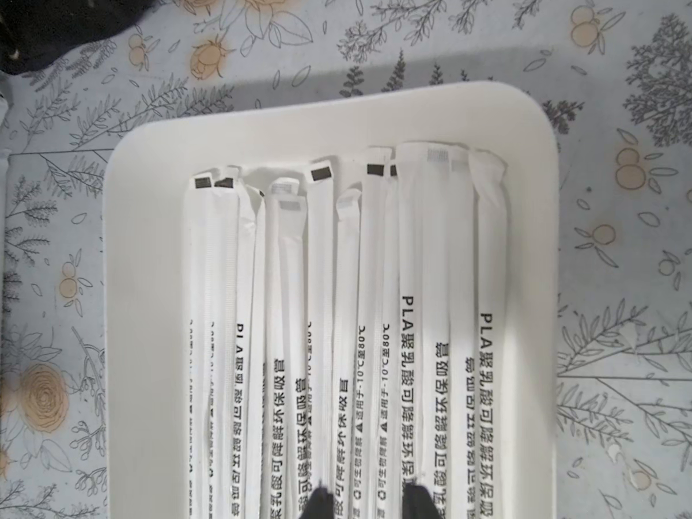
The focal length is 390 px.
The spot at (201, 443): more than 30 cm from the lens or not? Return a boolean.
false

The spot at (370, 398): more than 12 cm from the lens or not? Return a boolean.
true

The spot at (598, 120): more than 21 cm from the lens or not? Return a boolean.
false

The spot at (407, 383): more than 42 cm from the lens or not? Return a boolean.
false

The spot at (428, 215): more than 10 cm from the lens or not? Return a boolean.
true

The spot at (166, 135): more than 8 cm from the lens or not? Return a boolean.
true

